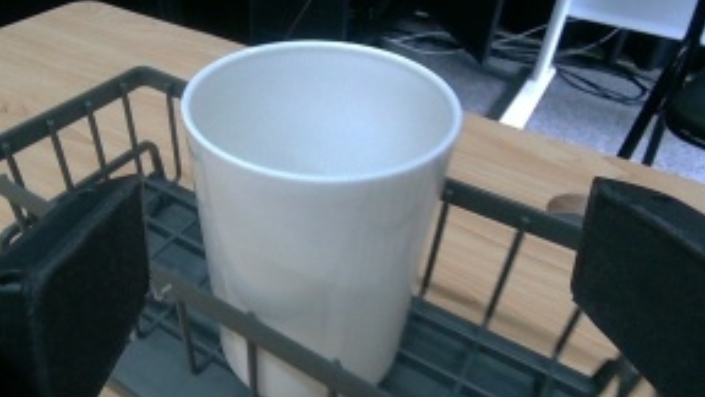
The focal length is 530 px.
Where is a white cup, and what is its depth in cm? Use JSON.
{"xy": [321, 118], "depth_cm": 18.2}
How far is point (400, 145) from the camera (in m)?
0.175
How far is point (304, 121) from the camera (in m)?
0.182
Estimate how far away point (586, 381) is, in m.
0.202
